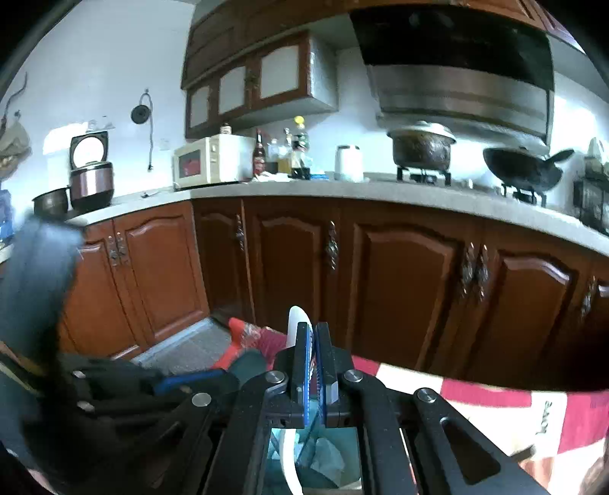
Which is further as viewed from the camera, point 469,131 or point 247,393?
point 469,131

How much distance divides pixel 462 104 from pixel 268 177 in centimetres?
93.1

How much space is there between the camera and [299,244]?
77.5 centimetres

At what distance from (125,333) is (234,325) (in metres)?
0.885

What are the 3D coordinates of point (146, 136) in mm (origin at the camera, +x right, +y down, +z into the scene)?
(-1056, -886, 1095)

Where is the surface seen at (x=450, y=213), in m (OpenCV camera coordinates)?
(0.351, -0.141, 0.485)

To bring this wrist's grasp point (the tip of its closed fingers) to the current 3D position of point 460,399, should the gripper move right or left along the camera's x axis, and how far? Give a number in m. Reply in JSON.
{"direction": "right", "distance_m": 0.202}

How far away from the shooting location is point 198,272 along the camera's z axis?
116.6 centimetres

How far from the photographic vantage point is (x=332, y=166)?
117.9 centimetres

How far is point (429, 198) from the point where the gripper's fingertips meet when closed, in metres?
0.509

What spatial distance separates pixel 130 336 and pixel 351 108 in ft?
5.272

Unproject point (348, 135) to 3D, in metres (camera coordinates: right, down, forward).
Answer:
(0.217, -0.708, 1.072)

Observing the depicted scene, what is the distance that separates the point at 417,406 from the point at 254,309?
1012mm

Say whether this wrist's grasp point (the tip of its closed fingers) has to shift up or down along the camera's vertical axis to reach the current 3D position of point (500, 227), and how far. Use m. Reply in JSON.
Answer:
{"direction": "up", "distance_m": 0.140}

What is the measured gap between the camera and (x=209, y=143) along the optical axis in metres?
1.092

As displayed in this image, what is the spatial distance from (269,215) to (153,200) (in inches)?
22.46

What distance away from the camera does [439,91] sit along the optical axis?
670 mm

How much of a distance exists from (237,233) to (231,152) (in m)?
0.581

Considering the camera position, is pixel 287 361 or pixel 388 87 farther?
pixel 388 87

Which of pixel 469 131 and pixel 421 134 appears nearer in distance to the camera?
pixel 421 134

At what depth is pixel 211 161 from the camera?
113.3 centimetres

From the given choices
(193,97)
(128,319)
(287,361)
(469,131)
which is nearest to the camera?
(287,361)

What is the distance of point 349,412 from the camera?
2.66 inches

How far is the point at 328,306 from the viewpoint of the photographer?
79.1 centimetres

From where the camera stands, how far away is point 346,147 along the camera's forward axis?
736mm

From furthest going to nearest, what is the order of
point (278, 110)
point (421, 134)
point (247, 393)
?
point (278, 110), point (421, 134), point (247, 393)

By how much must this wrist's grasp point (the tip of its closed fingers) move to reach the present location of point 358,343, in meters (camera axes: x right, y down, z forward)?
(0.179, 0.215, 0.648)
